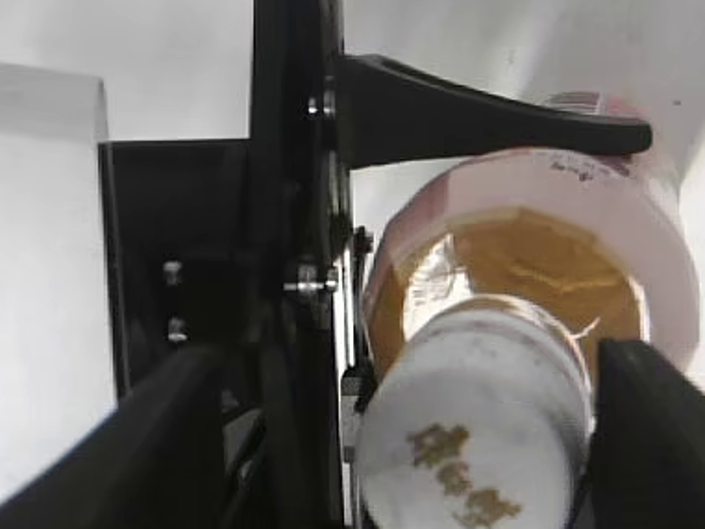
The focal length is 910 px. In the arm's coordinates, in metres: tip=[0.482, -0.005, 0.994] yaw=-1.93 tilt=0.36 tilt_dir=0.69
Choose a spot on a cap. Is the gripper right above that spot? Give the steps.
Cap: at (474, 465)
Going straight down, the gripper lands at: (410, 410)
Error right in the picture ≈ 0.010 m
Error up in the picture ≈ -0.004 m
Picture right, in the arm's axes = (cos(yaw), sin(yaw)) = (cos(-1.93), sin(-1.93)) = (-0.352, -0.936)
Picture up, in the arm's axes = (-sin(yaw), cos(yaw)) = (0.936, -0.352)
Move = error right × picture right + error up × picture up = 0.010 × (-0.352, -0.936) + (-0.004) × (0.936, -0.352) = (-0.007, -0.008) m
New position = tip + move = (0.482, -0.005) + (-0.007, -0.008) = (0.475, -0.013) m
Distance to move = √((-0.007)² + (-0.008)²) = 0.011 m
Lined up (within 0.02 m)? 0.011 < 0.02, so yes
